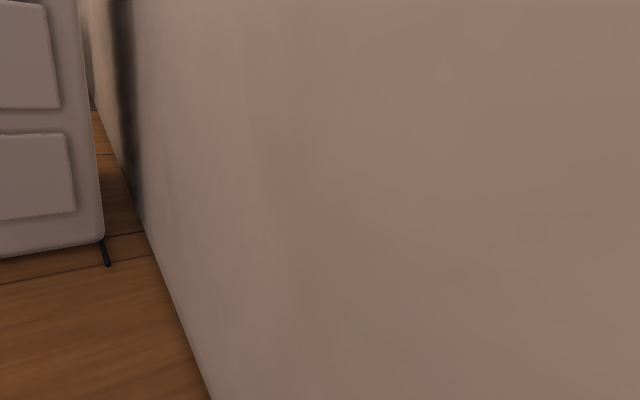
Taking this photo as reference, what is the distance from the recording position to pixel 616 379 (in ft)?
0.49

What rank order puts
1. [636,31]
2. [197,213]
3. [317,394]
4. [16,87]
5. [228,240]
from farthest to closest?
[16,87] > [197,213] > [228,240] > [317,394] > [636,31]

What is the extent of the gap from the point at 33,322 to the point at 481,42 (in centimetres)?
103.1

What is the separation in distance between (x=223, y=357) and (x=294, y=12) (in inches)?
21.50

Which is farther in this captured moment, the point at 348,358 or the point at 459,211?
the point at 348,358

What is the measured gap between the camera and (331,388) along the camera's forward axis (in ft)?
1.12

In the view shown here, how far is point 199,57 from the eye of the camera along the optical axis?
0.53m

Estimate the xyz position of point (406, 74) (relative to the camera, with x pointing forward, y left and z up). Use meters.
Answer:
(0.220, -0.051, 0.074)

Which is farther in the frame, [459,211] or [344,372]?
[344,372]

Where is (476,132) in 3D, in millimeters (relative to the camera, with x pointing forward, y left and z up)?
(188, -79, 34)

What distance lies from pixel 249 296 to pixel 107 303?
2.024 ft

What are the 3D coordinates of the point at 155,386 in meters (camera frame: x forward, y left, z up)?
(0.748, 0.330, -0.374)

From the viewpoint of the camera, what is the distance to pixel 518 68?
166mm

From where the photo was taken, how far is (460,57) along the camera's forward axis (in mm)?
189

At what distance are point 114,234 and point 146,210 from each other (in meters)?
0.15

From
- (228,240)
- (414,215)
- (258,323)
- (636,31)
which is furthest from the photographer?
(228,240)

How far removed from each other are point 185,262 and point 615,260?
2.447 ft

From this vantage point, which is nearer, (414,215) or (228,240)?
(414,215)

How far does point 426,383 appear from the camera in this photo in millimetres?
240

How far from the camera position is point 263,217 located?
1.367ft

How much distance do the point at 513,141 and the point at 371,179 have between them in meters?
0.10

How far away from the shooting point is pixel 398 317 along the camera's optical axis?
254 mm

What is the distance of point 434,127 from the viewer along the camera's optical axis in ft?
0.68
